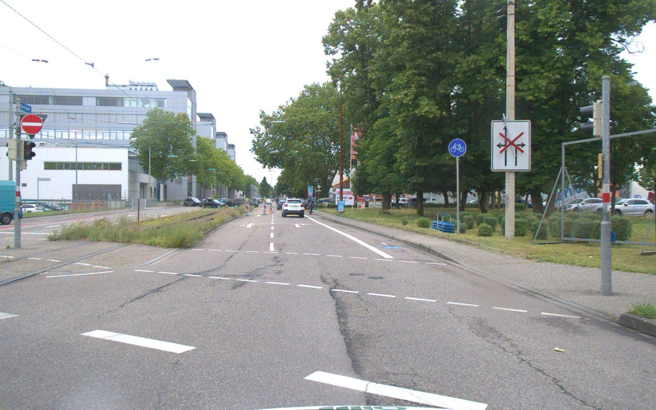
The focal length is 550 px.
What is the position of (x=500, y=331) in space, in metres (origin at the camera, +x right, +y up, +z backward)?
(1.93, -1.43, -6.37)

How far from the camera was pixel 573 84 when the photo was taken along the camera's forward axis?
3422 centimetres

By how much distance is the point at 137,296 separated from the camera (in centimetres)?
809

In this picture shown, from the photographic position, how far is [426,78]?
38423 millimetres

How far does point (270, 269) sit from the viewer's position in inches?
448

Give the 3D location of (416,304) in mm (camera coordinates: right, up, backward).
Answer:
(1186, -1402, -7876)

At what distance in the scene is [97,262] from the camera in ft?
40.2

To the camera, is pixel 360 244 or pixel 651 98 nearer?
pixel 360 244

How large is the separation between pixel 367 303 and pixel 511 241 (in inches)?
351

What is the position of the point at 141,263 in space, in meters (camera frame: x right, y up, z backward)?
(-4.32, -1.32, -12.46)

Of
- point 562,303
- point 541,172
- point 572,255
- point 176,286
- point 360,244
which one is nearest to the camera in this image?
point 562,303

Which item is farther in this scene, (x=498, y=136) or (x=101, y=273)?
(x=498, y=136)

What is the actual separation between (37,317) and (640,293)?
28.8 feet

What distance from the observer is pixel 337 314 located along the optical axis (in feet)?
23.0

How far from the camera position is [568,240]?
1699cm

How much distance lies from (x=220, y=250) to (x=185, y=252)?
38.2 inches

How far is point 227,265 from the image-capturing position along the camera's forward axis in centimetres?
1179

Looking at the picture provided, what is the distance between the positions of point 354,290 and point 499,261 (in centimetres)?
528

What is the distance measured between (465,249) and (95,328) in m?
10.8

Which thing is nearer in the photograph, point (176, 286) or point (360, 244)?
point (176, 286)

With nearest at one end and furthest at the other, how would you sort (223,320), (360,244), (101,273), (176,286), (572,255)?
1. (223,320)
2. (176,286)
3. (101,273)
4. (572,255)
5. (360,244)

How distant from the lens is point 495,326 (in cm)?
672

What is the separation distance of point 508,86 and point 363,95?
24.7 meters
